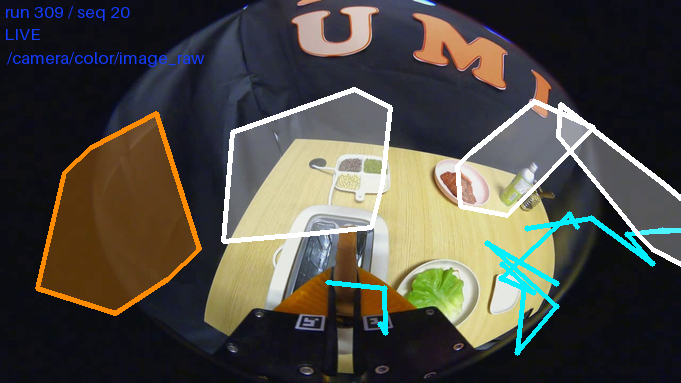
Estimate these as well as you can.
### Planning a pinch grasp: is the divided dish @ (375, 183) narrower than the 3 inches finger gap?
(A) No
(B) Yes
(A)

